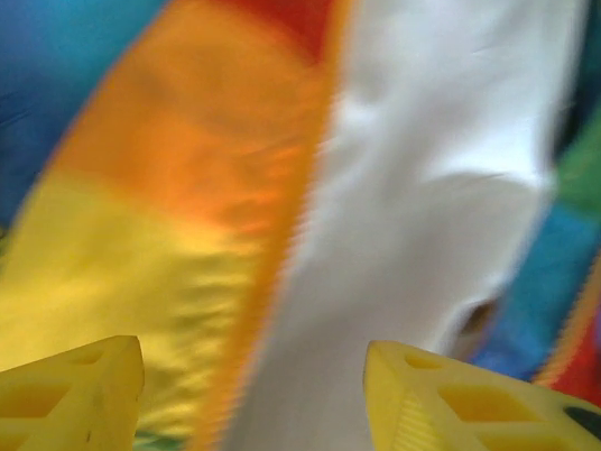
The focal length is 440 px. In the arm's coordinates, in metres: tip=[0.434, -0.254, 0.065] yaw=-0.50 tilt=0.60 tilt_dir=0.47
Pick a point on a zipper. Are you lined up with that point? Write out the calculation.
Zipper: at (227, 395)
Spot straight below the gripper: (207, 321)
Offset right in the image ~ 0.007 m
Offset up in the image ~ -0.023 m
Image right, in the arm's axes = (cos(yaw), sin(yaw)) = (cos(-0.50), sin(-0.50)) = (0.878, -0.479)
Image up, in the arm's axes = (-sin(yaw), cos(yaw)) = (0.479, 0.878)
Move = offset right * image right + offset up * image up = 0.007 * (0.878, -0.479) + (-0.023) * (0.479, 0.878) = (-0.005, -0.024) m
New position = tip + move = (0.434, -0.254) + (-0.005, -0.024) = (0.429, -0.278) m
Distance to move = sqrt((-0.005)**2 + (-0.024)**2) = 0.025 m
Lined up (within 0.02 m)? 0.025 >= 0.02, so no
